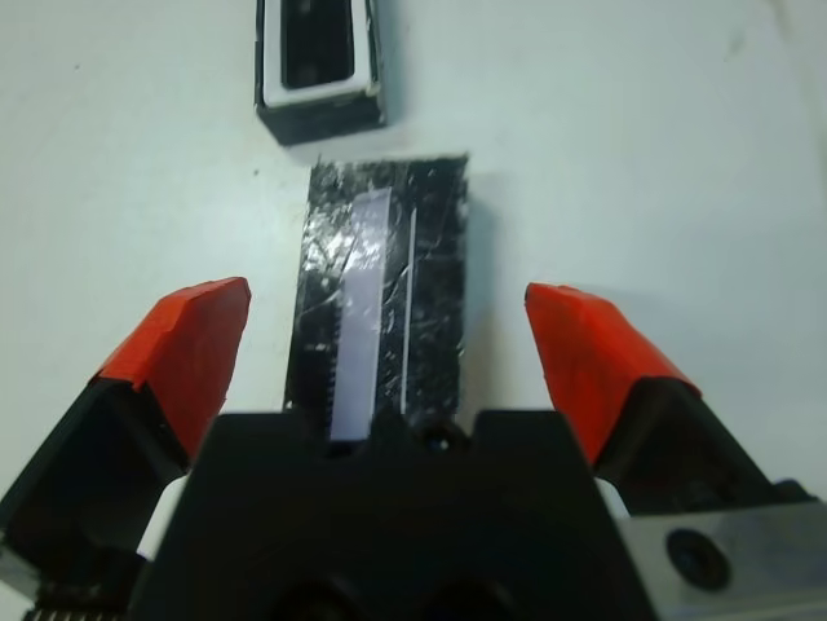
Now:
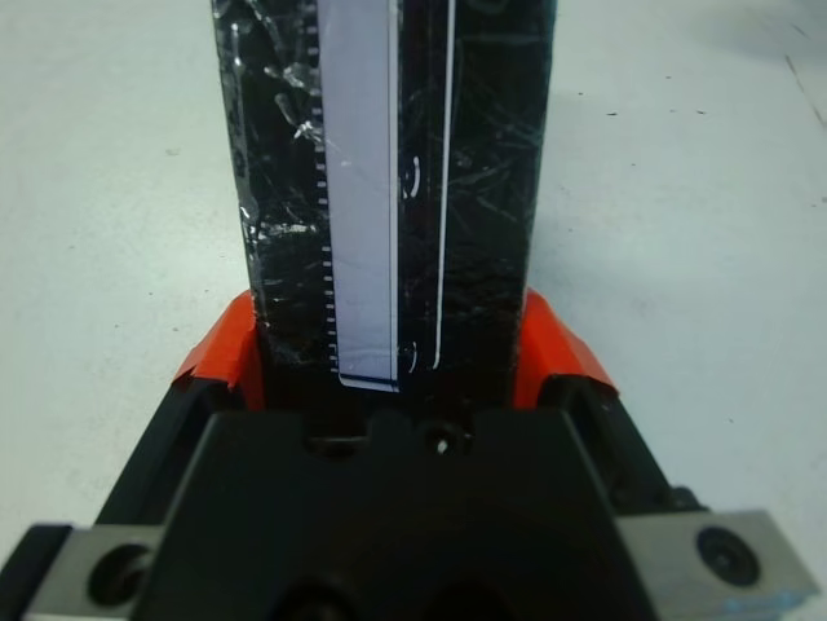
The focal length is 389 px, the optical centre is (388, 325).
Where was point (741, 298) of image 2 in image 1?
[661, 20]
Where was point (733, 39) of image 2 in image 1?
out of view
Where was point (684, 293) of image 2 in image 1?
[605, 24]
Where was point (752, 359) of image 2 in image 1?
[669, 64]
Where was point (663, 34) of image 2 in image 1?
out of view
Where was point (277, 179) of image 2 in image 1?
moved
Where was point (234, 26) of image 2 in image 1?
moved
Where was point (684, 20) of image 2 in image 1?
out of view
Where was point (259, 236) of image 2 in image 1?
moved
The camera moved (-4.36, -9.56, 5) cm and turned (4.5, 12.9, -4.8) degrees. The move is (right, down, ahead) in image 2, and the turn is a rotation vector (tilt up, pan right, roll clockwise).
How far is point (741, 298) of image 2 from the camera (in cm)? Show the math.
In image 1: (661, 20)
Lens distortion: too large to triangulate
Estimated depth ≈ 13.9 cm
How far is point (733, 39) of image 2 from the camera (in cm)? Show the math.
In image 1: out of view, so can't triangulate
Estimated depth ≈ 18.1 cm
